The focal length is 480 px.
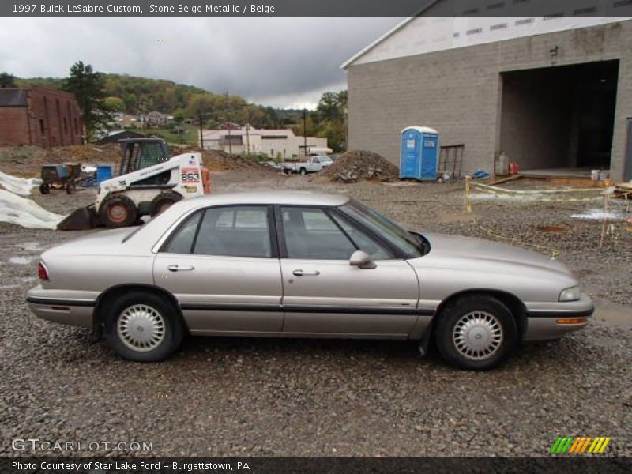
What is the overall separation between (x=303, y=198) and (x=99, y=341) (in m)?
2.35

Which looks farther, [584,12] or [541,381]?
[584,12]

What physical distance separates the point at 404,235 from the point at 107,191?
10244 mm

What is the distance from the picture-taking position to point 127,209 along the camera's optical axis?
12.3 metres

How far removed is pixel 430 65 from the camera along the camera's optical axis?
79.6 ft

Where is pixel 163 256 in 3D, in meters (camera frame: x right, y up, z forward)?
(-1.25, -0.16, 3.96)

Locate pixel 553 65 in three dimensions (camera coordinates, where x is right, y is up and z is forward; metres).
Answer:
(9.94, 7.16, 20.19)

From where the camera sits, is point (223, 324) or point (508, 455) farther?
point (223, 324)

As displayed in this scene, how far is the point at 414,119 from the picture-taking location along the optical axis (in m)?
25.4

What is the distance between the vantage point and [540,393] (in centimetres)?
355

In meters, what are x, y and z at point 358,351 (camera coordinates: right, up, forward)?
(0.37, -1.02, 4.28)

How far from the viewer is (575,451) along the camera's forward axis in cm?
292

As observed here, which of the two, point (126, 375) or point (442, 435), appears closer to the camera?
point (442, 435)

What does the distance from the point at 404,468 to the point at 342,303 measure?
134cm

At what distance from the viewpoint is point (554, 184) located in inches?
800

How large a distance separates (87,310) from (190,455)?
5.56 ft

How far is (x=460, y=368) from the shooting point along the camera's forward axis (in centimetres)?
389

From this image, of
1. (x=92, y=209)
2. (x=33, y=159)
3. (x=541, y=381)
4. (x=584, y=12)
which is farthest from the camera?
(x=33, y=159)

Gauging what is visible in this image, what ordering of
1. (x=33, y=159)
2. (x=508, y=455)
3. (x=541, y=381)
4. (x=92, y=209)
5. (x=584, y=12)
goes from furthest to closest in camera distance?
(x=33, y=159), (x=584, y=12), (x=92, y=209), (x=541, y=381), (x=508, y=455)

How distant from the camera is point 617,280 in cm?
645

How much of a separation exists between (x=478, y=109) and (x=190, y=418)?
2251 cm

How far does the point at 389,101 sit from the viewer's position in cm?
2631

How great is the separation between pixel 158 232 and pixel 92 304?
781 mm
